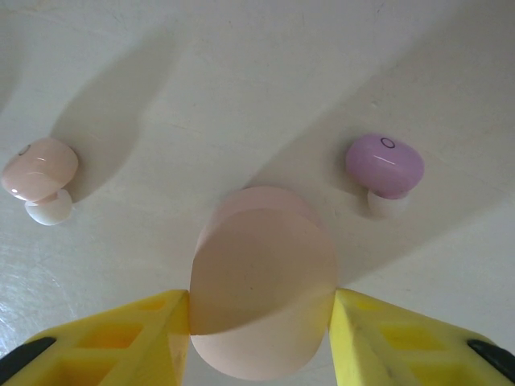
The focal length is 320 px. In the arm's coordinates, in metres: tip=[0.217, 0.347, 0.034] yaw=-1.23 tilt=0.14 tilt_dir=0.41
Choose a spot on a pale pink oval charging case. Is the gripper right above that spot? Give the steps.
Pale pink oval charging case: pixel (261, 273)
Where the gripper would land: (260, 306)
Gap right in the image ≈ 0.000 m
Gap up in the image ≈ 0.018 m
Image right, in the arm's axes = (cos(yaw), sin(yaw)) = (cos(-1.23), sin(-1.23)) = (0.334, -0.942)
Image up, in the arm's axes = (-sin(yaw), cos(yaw)) = (0.942, 0.334)
Move = gap right × image right + gap up × image up = 0.000 × (0.334, -0.942) + 0.018 × (0.942, 0.334) = (0.017, 0.006) m
Goal = tip + move = (0.217, 0.347) + (0.017, 0.006) = (0.234, 0.353) m
Length of the move = √(0.017² + 0.006²) = 0.018 m
Lined up (within 0.02 m)? 0.018 < 0.02, so yes
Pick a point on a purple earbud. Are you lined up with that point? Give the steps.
Purple earbud: pixel (384, 166)
Where the gripper would land: (260, 306)
Gap right in the image ≈ 0.033 m
Gap up in the image ≈ 0.042 m
Image right, in the arm's axes = (cos(yaw), sin(yaw)) = (cos(-1.23), sin(-1.23)) = (0.334, -0.942)
Image up, in the arm's axes = (-sin(yaw), cos(yaw)) = (0.942, 0.334)
Move = gap right × image right + gap up × image up = 0.033 × (0.334, -0.942) + 0.042 × (0.942, 0.334) = (0.051, -0.017) m
Goal = tip + move = (0.217, 0.347) + (0.051, -0.017) = (0.268, 0.330) m
Length of the move = √(0.051² + (-0.017)²) = 0.054 m
Lined up (within 0.02 m)? 0.054 ≥ 0.02, so no
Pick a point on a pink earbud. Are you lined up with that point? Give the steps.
Pink earbud: pixel (40, 170)
Where the gripper would land: (260, 306)
Gap right in the image ≈ -0.062 m
Gap up in the image ≈ 0.040 m
Image right, in the arm's axes = (cos(yaw), sin(yaw)) = (cos(-1.23), sin(-1.23)) = (0.334, -0.942)
Image up, in the arm's axes = (-sin(yaw), cos(yaw)) = (0.942, 0.334)
Move = gap right × image right + gap up × image up = -0.062 × (0.334, -0.942) + 0.040 × (0.942, 0.334) = (0.017, 0.072) m
Goal = tip + move = (0.217, 0.347) + (0.017, 0.072) = (0.234, 0.419) m
Length of the move = √(0.017² + 0.072²) = 0.074 m
Lined up (within 0.02 m)? 0.074 ≥ 0.02, so no
